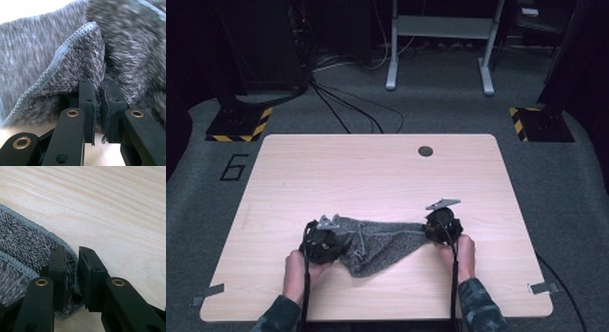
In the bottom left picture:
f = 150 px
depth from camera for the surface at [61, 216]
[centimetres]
13.2 cm
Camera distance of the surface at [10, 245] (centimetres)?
9.5 cm
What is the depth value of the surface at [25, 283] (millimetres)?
87 mm
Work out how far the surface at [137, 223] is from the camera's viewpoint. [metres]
0.139 m
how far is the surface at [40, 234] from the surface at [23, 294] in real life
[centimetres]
4.1 cm
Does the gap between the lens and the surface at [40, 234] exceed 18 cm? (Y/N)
N
